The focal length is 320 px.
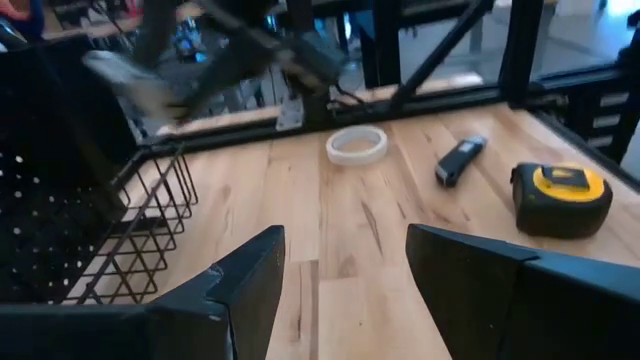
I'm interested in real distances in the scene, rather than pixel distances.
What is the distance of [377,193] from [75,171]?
34.5 centimetres

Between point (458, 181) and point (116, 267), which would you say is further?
point (458, 181)

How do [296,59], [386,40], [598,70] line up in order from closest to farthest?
[296,59]
[598,70]
[386,40]

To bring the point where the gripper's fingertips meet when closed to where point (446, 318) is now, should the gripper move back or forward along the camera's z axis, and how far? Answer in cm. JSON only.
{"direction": "back", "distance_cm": 2.5}

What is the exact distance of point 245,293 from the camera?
6.4 centimetres

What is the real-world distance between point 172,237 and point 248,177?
0.153 m

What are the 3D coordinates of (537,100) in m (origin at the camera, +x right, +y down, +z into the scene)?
(0.375, -0.144, 0.560)

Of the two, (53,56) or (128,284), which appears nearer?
(53,56)

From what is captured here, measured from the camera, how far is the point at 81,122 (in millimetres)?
302

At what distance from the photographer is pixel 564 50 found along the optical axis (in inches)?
106.94

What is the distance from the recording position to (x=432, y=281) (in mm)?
92

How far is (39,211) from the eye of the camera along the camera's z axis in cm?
33.6

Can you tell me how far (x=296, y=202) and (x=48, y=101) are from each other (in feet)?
0.935

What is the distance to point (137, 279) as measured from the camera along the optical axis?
38.1cm

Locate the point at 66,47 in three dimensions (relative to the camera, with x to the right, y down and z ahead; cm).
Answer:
(-23.0, -12.2, 28.8)

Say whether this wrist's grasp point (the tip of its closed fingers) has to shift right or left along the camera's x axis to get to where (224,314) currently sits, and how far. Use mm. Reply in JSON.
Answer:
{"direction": "left", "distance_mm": 27}

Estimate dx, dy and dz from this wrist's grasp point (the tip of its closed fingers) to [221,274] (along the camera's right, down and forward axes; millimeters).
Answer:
(-31, 0, -41)

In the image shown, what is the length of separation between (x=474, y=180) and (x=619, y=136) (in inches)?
16.22

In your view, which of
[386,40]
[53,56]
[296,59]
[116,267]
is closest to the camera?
[296,59]

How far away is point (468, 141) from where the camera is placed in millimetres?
474

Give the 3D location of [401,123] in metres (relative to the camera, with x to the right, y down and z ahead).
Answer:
(0.144, -0.109, 0.592)

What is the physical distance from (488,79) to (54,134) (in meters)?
0.684

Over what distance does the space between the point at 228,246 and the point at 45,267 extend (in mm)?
185

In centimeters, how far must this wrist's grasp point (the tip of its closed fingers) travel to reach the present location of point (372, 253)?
25.5

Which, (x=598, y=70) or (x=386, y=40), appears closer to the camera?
(x=598, y=70)

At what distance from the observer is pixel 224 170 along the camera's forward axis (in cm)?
56.3

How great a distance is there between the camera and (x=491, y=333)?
66mm
